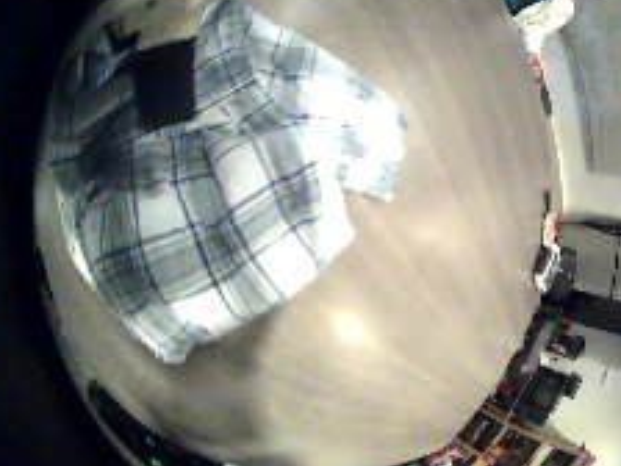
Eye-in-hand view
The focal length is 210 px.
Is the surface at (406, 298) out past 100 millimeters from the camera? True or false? true
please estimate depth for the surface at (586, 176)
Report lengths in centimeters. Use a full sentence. Seen from the camera, the surface at (586, 176) lies at a depth of 59.6 centimeters.
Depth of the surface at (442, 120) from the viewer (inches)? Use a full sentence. Along the camera's viewing axis, the surface at (442, 120) is 8.6 inches out.
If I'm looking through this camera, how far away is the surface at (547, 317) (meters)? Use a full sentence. The z-distance from the camera to the surface at (547, 317) is 1.094 meters.
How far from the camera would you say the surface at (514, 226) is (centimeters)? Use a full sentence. The surface at (514, 226) sits 31.4 centimeters from the camera.
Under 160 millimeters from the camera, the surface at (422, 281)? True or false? false
